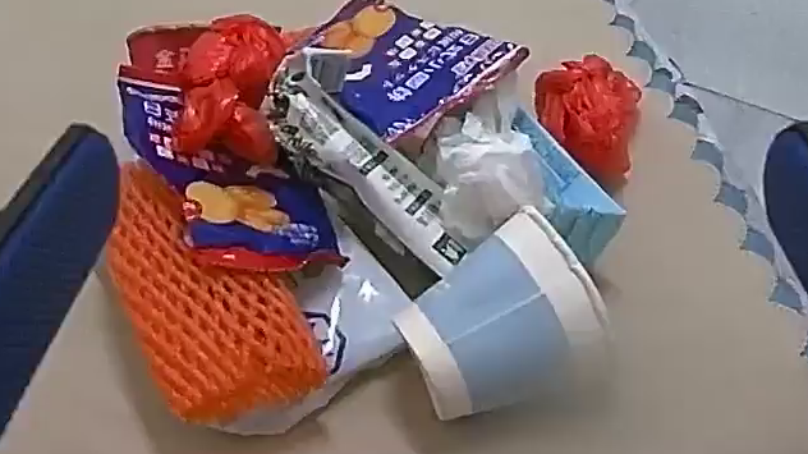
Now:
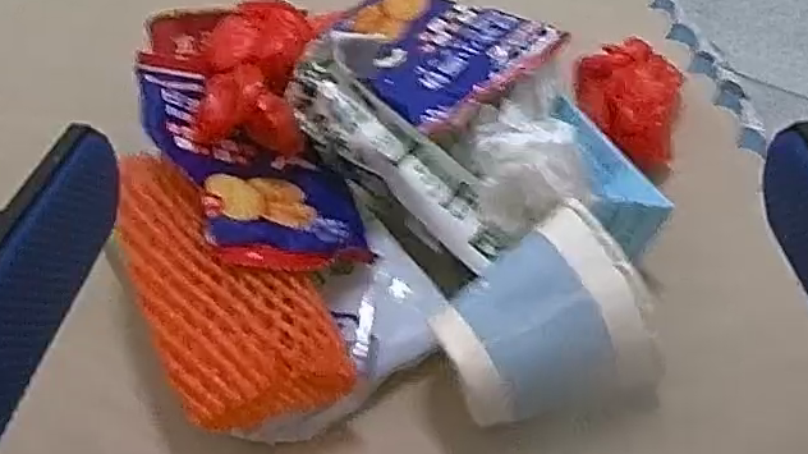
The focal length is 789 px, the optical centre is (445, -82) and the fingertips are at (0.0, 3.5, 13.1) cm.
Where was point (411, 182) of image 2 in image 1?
[378, 190]
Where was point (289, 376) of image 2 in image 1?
[264, 371]
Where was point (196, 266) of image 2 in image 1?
[175, 268]
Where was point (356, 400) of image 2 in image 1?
[326, 395]
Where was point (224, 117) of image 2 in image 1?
[201, 127]
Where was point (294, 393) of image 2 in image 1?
[270, 387]
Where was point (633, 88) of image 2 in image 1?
[591, 103]
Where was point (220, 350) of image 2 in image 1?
[199, 345]
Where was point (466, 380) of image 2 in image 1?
[429, 376]
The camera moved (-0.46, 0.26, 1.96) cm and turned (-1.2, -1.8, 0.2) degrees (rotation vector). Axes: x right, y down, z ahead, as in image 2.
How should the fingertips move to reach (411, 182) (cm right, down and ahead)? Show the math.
Same point in image 1: (378, 190)
Lens distortion: too large to triangulate
Estimated depth: about 31.8 cm
Right of the camera: about -1.4 cm
Down from the camera: about 11.1 cm
From the fingertips = (right, down, depth) - fingertips = (-1.4, 11.1, 31.8) - (0.0, 3.5, 13.1) = (-1.4, 7.6, 18.7) cm
Would the fingertips close on that exact spot? no
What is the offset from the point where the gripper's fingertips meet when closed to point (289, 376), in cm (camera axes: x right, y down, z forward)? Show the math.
Same point in image 1: (264, 371)
Lens distortion: too large to triangulate
Estimated depth: about 23.6 cm
Right of the camera: about -5.4 cm
Down from the camera: about 15.9 cm
From the fingertips = (right, down, depth) - fingertips = (-5.4, 15.9, 23.6) - (0.0, 3.5, 13.1) = (-5.4, 12.4, 10.5) cm
Would the fingertips close on that exact spot? no
